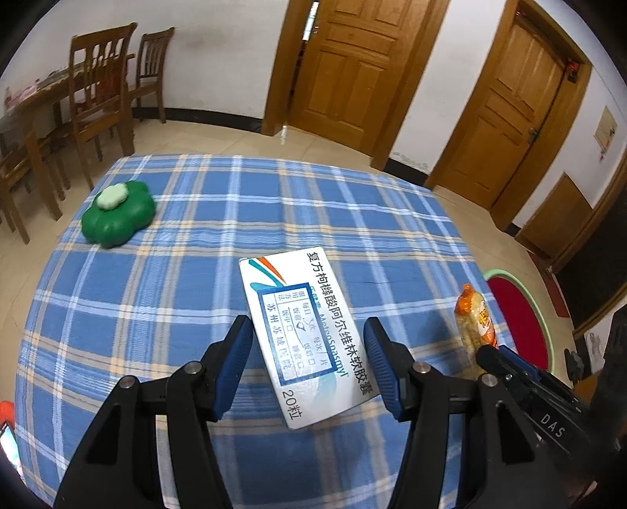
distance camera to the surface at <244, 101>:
1.512 m
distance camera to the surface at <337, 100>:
1.611 m
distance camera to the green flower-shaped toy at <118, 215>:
0.182 m
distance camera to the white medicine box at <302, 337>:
0.109 m
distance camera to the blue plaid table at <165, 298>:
0.173 m
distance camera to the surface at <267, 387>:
0.151 m
